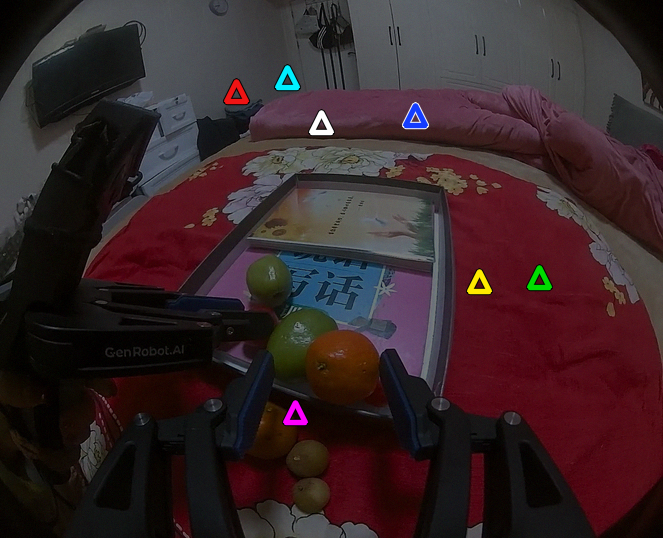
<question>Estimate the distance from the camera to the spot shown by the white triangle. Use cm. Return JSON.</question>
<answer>{"value_cm": 61.9}</answer>
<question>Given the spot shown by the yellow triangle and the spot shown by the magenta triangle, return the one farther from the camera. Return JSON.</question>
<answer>{"value": "spot shown by the yellow triangle"}</answer>
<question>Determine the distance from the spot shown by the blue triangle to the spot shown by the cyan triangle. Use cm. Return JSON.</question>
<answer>{"value_cm": 292.5}</answer>
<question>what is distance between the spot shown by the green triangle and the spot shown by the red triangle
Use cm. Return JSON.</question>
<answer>{"value_cm": 270.0}</answer>
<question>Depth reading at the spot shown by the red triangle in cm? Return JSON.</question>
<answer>{"value_cm": 177.0}</answer>
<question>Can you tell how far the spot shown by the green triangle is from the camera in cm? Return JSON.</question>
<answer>{"value_cm": 19.8}</answer>
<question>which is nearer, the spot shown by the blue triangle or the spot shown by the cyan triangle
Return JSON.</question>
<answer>{"value": "spot shown by the blue triangle"}</answer>
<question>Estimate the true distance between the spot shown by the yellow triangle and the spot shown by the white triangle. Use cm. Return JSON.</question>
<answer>{"value_cm": 64.6}</answer>
